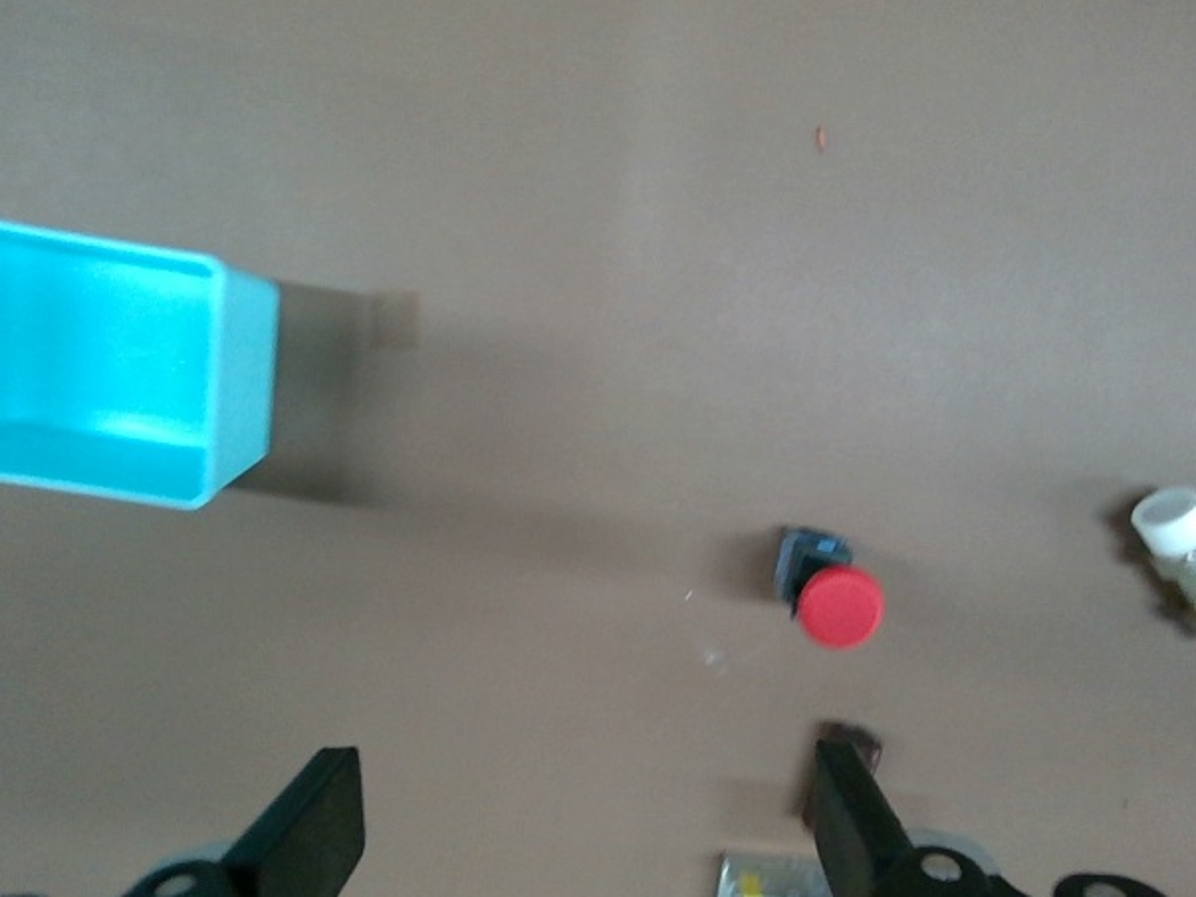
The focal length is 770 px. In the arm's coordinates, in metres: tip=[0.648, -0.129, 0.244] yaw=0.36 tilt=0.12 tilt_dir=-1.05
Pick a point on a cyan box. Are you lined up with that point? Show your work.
Cyan box: at (112, 364)
Spot straight below the gripper: (612, 492)
Offset right in the image ≈ -0.252 m
Offset up in the image ≈ 0.074 m
Image right, in the arm's axes = (cos(yaw), sin(yaw)) = (cos(0.36), sin(0.36)) = (0.936, 0.352)
Image up, in the arm's axes = (-sin(yaw), cos(yaw)) = (-0.352, 0.936)
Move = offset right * image right + offset up * image up = -0.252 * (0.936, 0.352) + 0.074 * (-0.352, 0.936) = (-0.262, -0.019) m
New position = tip + move = (0.648, -0.129) + (-0.262, -0.019) = (0.386, -0.148) m
Length of the move = sqrt((-0.262)^2 + (-0.019)^2) = 0.263 m
Lined up (within 0.02 m)? 0.263 >= 0.02, so no
